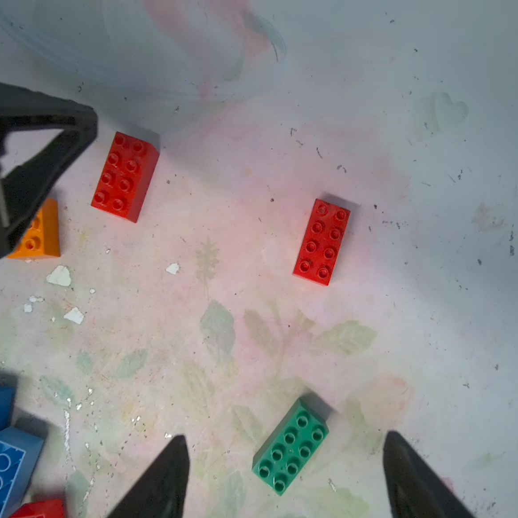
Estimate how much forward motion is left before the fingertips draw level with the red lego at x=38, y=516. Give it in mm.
approximately 69 millimeters
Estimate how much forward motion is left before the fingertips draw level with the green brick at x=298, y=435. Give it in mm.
approximately 106 millimeters
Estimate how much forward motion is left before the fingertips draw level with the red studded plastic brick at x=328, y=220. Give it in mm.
approximately 188 millimeters
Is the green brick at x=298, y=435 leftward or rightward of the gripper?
right
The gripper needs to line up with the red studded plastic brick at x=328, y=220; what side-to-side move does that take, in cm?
right: 4.2 centimeters
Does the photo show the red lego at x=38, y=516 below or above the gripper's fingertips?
below
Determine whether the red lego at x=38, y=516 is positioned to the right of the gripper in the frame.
no
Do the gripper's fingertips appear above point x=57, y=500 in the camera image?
yes
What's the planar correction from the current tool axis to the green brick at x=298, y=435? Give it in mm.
right: 16 millimeters, down: 134 millimeters
